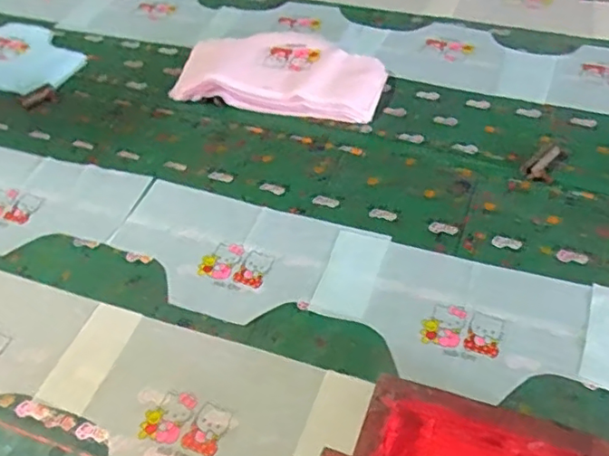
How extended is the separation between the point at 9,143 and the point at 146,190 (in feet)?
0.842

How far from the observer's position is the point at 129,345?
0.636m

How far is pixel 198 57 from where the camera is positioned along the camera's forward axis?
0.970 metres

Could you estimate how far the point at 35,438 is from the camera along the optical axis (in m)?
0.575

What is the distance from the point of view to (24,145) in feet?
2.926

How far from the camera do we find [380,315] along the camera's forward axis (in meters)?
0.633

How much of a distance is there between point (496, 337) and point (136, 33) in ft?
3.035

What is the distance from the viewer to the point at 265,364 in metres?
0.606

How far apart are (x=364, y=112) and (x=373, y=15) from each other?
0.959 feet

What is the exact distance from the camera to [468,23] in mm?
1026

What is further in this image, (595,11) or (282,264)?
(595,11)

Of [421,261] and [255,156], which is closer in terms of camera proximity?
[421,261]

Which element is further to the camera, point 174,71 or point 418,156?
point 174,71

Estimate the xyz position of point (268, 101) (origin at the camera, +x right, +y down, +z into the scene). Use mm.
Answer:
(-54, -193, 881)

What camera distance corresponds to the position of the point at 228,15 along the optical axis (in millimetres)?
1132

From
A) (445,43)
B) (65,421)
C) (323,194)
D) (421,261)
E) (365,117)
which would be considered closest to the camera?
(65,421)

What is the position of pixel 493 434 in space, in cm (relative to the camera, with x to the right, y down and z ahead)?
(16.9, 18.5, 50.4)

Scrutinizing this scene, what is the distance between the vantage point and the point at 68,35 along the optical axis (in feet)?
3.634

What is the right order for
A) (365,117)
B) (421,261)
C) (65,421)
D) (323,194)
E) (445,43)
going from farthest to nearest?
(445,43), (365,117), (323,194), (421,261), (65,421)

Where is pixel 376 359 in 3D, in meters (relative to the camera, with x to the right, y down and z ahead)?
(0.076, 0.138, 0.596)

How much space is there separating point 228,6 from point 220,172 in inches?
19.06

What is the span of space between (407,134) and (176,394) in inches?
18.80

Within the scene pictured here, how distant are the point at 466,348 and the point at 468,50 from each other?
1.897 feet
